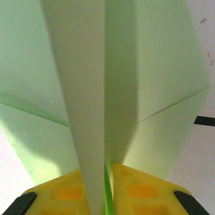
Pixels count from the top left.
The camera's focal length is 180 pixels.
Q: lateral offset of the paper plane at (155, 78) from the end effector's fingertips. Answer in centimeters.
My estimate is 2.2 centimeters right.
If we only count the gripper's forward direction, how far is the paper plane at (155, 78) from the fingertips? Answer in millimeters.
7 millimeters more.
